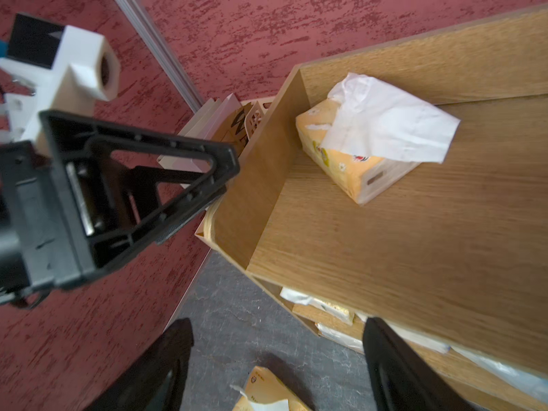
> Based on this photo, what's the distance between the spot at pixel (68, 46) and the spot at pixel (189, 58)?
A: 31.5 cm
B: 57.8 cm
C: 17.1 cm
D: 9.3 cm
B
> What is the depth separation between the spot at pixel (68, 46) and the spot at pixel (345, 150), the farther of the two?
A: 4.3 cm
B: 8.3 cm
B
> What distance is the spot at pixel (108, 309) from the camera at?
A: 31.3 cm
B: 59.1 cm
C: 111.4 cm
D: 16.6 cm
B
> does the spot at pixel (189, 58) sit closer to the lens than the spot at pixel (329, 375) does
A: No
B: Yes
A
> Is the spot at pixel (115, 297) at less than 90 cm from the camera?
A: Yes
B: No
A
